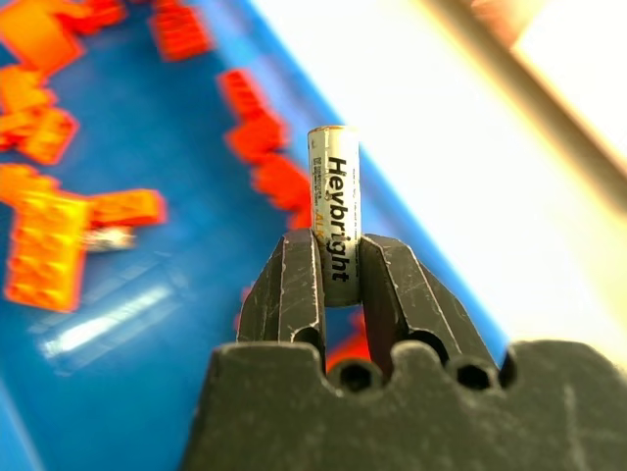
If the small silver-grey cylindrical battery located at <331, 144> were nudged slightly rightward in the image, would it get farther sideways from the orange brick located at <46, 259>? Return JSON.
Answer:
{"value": "yes"}
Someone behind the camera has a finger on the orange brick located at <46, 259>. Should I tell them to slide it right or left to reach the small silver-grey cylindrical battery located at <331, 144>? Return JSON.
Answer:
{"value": "right"}
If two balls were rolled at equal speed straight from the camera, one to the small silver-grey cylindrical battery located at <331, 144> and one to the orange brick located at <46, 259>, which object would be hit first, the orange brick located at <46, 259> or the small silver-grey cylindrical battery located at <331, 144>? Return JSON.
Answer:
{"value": "the small silver-grey cylindrical battery"}
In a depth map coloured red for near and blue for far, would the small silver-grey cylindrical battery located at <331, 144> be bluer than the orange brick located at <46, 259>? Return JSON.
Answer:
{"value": "no"}
